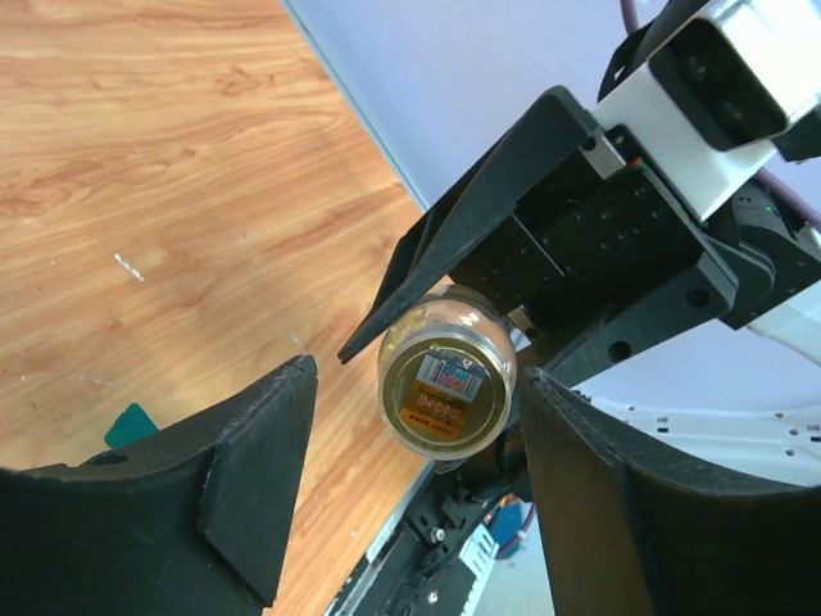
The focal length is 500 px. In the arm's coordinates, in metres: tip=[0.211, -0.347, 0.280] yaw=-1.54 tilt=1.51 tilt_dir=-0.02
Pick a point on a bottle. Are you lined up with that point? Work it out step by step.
Bottle: at (445, 366)
Spot straight below the gripper: (415, 374)
Gap right in the picture ≈ 0.004 m
Gap up in the picture ≈ 0.001 m
Picture right, in the arm's axes = (cos(yaw), sin(yaw)) = (cos(-1.54), sin(-1.54)) = (0.031, -1.000)
Picture up, in the arm's axes = (-sin(yaw), cos(yaw)) = (1.000, 0.031)
Move = gap right × picture right + gap up × picture up = 0.004 × (0.031, -1.000) + 0.001 × (1.000, 0.031) = (0.001, -0.004) m
Goal = tip + move = (0.211, -0.347) + (0.001, -0.004) = (0.212, -0.351) m
Distance to move = √(0.001² + (-0.004)²) = 0.004 m
Lined up (within 0.02 m)? 0.004 < 0.02, so yes
